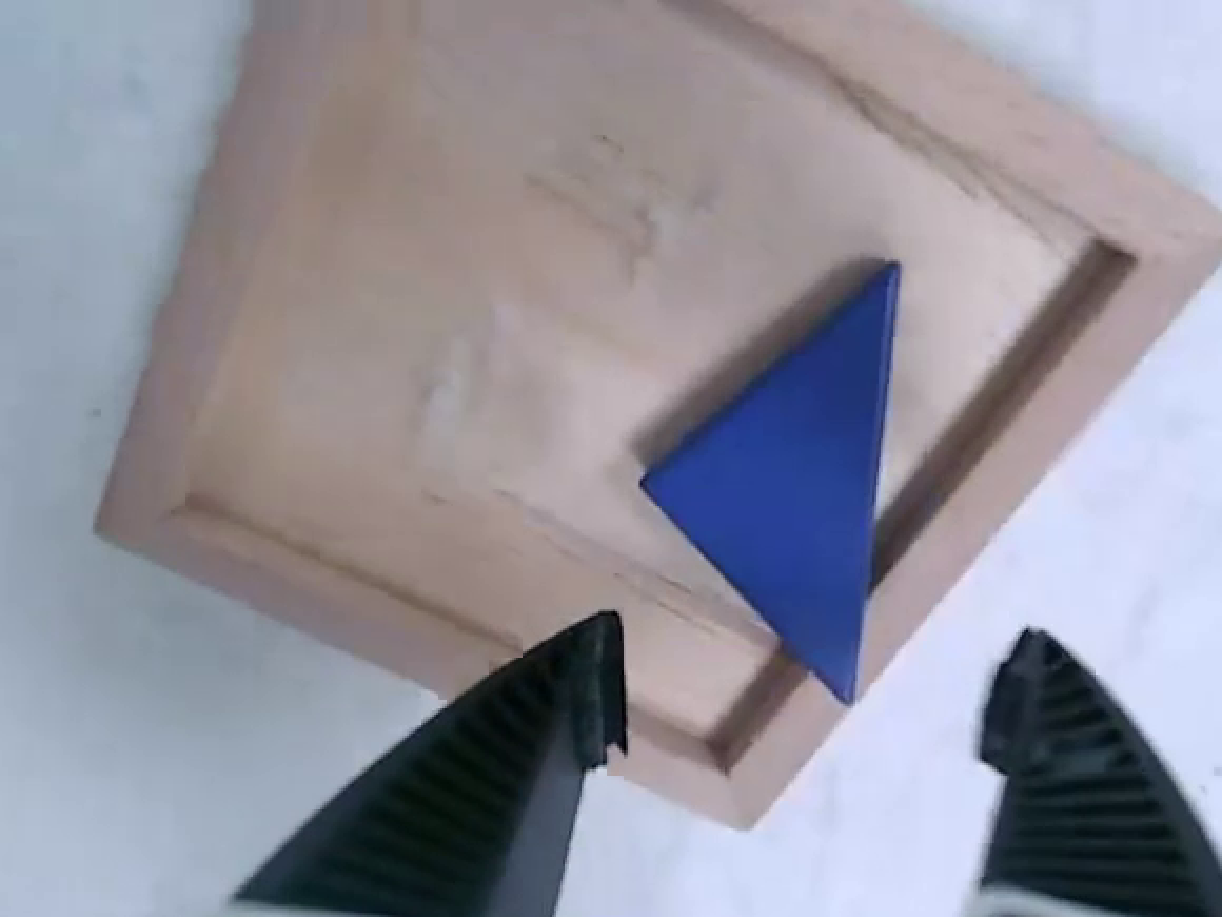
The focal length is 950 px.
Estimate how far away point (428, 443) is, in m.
0.146
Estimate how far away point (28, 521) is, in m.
0.155
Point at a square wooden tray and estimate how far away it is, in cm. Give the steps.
Pixel: (281, 317)
Endpoints: (217, 139), (1015, 507)
Apparent size = sqrt((1015 - 217)**2 + (507 - 139)**2) = 879 px
Actual size ~ 12.4 cm
Distance = focal length * actual size / apparent size = 950 * 12.4 / 879 = 13.4 cm
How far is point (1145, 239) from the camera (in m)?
0.124
